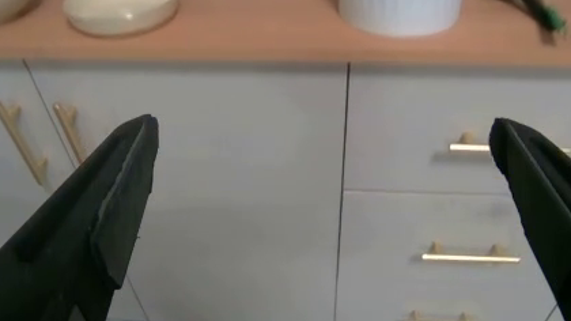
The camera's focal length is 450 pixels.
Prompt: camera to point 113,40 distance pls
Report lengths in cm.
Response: 48.1 centimeters

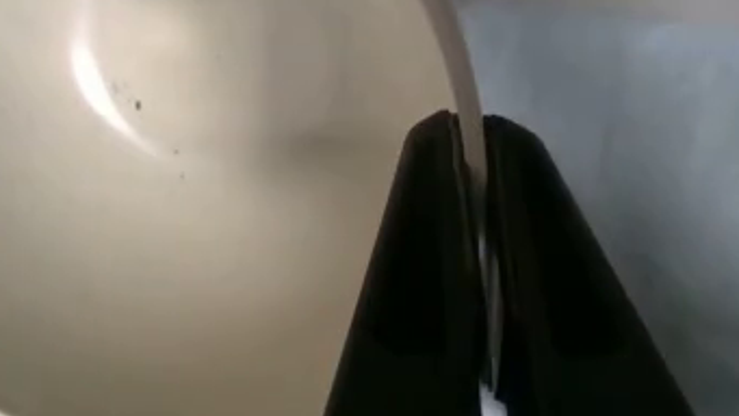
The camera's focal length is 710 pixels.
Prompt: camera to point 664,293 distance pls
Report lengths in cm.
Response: 62.9 centimeters

